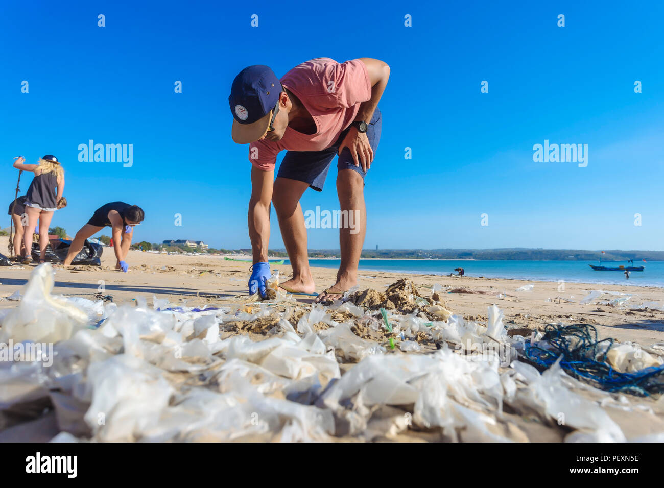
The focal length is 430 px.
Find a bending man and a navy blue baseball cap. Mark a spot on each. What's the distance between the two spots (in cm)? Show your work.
Bending man: pixel (310, 145), depth ≈ 170.2 cm
Navy blue baseball cap: pixel (253, 102), depth ≈ 138.6 cm
Gap across the image ≈ 18.3 cm
Depth gap = 170.2 - 138.6 = 31.6 cm
Total distance = √(gap across the image² + depth gap²) = √(18.3² + 31.6²) = 36.5 cm
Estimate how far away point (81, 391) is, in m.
0.672
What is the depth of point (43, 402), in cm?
70.9
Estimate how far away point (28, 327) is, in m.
0.859
